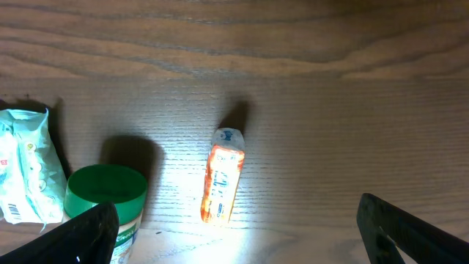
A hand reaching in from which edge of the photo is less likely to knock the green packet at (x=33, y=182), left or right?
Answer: Right.
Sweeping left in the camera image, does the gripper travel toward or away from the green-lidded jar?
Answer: Toward.
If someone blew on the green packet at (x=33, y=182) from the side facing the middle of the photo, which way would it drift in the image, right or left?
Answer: Left.
